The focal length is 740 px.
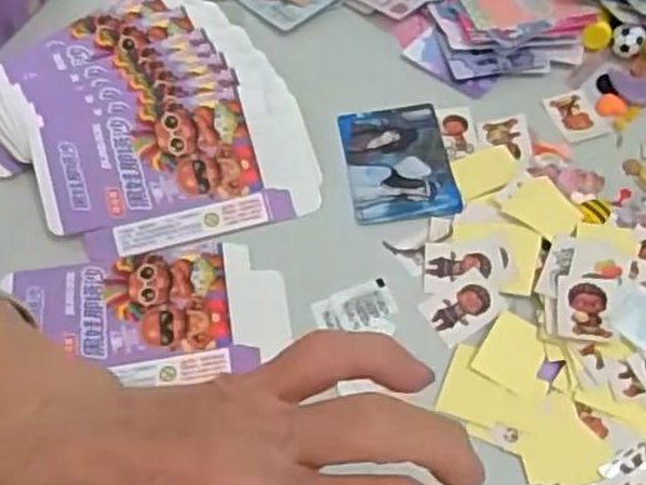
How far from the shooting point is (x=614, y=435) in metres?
0.343

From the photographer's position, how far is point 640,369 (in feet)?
1.168

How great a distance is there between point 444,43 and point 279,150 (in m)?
0.147

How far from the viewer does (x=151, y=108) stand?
439 mm

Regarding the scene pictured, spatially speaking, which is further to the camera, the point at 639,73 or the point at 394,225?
the point at 639,73

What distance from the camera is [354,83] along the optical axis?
0.488 m

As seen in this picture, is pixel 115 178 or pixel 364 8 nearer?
pixel 115 178

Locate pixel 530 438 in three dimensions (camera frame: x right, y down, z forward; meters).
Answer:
(0.101, 0.095, 0.349)

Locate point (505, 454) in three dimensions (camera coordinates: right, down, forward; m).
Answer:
(0.088, 0.102, 0.347)

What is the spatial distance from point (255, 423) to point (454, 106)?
1.061 feet

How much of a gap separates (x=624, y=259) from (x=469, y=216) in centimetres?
8.8

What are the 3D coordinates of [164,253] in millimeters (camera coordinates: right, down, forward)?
(-88, 6, 416)

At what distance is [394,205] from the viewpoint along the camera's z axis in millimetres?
432

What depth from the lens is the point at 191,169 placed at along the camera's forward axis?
0.430 meters

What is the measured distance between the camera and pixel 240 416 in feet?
0.671

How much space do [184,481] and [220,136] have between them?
27.6cm

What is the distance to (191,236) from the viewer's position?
0.423 meters

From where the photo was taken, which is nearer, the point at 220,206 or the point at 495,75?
the point at 220,206

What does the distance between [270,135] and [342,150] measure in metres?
0.047

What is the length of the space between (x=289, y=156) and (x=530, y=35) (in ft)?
0.596

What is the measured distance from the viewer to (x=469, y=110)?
18.59 inches
